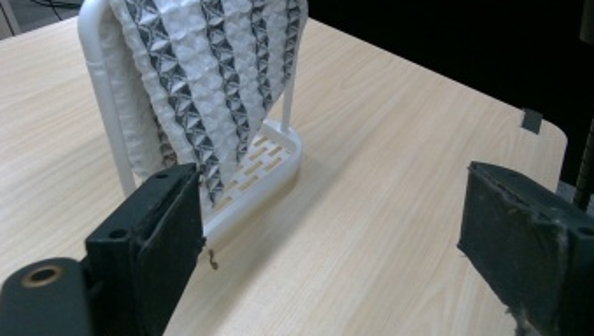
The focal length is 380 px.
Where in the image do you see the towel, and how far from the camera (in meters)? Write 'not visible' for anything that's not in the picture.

(212,44), 0.184 m

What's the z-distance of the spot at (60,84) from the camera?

about 0.395 m

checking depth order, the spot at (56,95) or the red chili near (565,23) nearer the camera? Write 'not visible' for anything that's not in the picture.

not visible

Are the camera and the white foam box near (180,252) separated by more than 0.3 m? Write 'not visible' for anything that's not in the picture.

not visible

